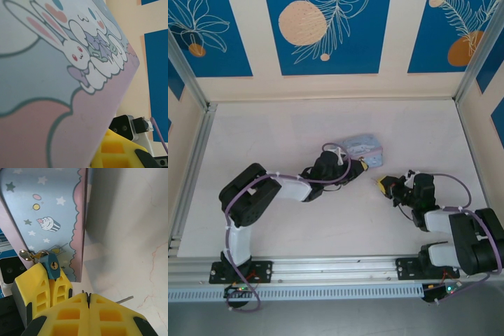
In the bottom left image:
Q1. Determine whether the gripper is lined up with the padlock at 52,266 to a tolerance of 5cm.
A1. Yes

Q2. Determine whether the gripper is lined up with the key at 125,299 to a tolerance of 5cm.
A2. No

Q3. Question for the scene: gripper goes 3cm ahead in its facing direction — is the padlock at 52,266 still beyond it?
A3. Yes

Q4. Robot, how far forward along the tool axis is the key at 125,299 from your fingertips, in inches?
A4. Approximately 3.0in.

